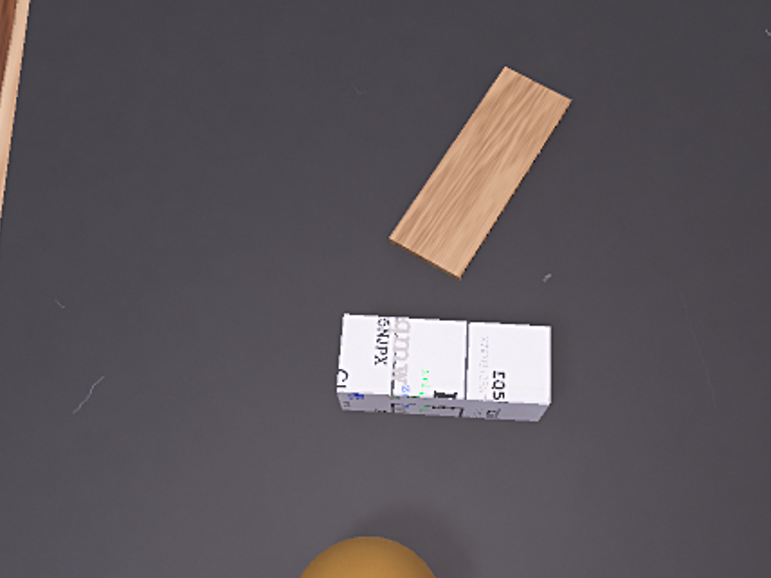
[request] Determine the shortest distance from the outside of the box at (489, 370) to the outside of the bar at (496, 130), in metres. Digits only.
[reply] 0.03
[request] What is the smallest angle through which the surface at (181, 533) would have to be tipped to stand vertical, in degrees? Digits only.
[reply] 90
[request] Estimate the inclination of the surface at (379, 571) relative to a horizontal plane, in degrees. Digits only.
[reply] 35
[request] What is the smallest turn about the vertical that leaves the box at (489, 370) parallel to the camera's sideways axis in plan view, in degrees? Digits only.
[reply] 4
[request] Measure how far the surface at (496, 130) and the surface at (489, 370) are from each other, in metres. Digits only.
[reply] 0.12
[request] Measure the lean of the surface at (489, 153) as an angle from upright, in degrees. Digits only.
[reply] 90
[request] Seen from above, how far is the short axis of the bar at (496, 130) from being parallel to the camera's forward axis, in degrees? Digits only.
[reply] 58
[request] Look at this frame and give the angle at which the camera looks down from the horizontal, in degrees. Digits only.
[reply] 69
